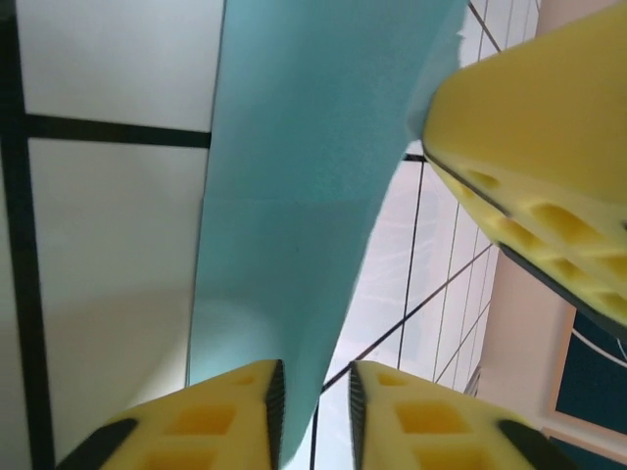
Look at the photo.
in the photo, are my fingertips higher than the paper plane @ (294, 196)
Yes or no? no
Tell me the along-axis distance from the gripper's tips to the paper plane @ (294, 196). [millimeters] about 46 millimeters
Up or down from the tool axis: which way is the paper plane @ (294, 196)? up
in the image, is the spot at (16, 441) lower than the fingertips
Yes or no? yes
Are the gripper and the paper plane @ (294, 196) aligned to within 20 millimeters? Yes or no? no
